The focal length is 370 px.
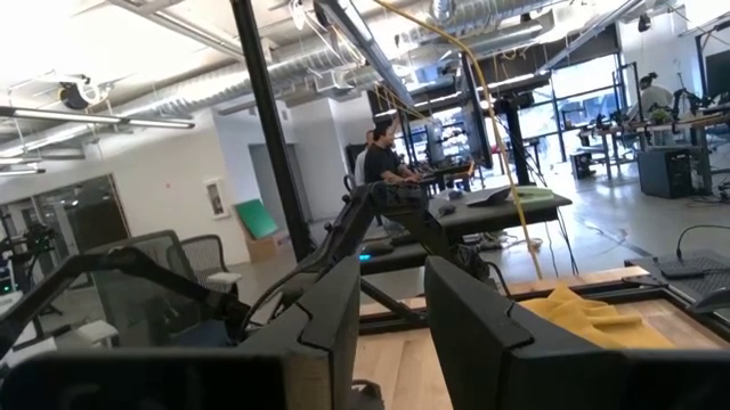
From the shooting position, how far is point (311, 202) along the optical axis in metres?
5.63

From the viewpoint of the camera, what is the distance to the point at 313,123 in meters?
5.54

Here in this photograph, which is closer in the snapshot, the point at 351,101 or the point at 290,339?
the point at 290,339

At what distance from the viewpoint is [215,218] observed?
16.111 ft

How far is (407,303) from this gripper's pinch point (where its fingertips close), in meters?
0.87

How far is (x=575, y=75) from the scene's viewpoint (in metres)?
5.13

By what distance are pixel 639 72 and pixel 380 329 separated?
5871 mm

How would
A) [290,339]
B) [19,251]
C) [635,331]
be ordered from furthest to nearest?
[19,251] → [635,331] → [290,339]

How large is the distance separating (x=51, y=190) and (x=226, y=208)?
225.9cm

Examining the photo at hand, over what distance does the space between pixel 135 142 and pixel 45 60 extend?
163.5cm

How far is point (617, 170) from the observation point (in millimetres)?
5198

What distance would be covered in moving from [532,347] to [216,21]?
3931 mm

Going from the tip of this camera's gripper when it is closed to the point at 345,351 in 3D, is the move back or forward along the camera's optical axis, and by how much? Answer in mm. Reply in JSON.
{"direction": "back", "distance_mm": 32}

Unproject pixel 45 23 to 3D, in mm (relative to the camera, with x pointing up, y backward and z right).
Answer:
(1371, -2734, -2374)

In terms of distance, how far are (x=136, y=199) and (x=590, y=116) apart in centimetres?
635.9

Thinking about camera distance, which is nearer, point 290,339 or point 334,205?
point 290,339

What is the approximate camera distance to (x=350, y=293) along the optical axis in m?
0.08

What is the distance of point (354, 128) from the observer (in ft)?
18.49

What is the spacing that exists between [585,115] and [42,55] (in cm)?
626.9

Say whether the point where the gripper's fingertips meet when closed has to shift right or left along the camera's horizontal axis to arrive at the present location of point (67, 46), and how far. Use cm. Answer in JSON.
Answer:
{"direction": "left", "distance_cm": 254.9}

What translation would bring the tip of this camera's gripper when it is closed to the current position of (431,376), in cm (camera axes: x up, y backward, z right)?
(-28.6, -54.6, 11.4)

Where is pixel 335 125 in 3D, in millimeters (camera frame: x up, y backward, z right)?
(1214, -5555, -398)

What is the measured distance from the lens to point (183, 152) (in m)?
4.83

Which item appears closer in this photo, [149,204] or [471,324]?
[471,324]

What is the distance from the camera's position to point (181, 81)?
4.33m

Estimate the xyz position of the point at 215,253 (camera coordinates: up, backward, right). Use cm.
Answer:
(-31.1, -241.5, -96.9)

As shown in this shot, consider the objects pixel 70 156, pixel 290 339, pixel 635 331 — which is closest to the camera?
pixel 290 339
